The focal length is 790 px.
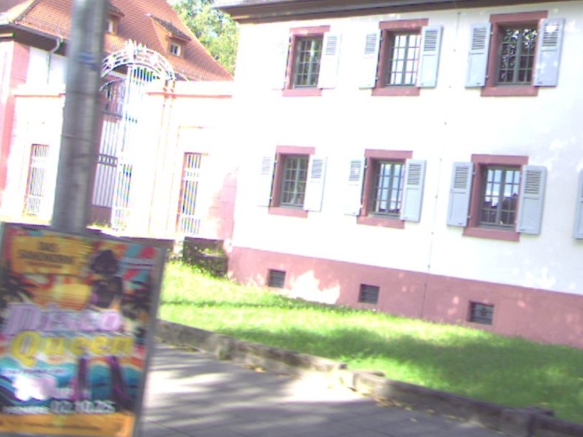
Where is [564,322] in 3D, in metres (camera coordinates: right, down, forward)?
(5.37, 1.99, 14.85)

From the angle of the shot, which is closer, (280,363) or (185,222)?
(280,363)

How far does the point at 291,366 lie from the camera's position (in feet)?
25.1

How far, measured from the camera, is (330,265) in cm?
1936

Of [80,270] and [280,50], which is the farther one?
[280,50]

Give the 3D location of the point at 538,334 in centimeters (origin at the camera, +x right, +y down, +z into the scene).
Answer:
(495, 226, 1523)

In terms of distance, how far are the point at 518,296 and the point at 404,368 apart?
27.8 feet

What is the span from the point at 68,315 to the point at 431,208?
14.4m

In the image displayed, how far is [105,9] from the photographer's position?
12.5 ft

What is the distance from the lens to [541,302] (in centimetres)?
1527

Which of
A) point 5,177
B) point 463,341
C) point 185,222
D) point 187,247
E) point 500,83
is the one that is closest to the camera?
point 463,341

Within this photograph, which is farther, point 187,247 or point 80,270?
point 187,247

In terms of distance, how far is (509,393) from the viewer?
23.7ft

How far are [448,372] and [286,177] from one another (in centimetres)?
1326

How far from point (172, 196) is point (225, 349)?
16404 millimetres

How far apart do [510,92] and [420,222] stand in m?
3.46

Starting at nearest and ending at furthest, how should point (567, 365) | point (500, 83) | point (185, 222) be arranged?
point (567, 365) → point (500, 83) → point (185, 222)

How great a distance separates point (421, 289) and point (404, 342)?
7246 millimetres

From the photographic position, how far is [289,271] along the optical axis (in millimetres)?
20263

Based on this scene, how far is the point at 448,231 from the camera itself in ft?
56.1

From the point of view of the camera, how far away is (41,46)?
1225 inches

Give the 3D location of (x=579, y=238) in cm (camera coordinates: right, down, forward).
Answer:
(570, 36, 1491)

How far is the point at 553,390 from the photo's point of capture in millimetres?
7810
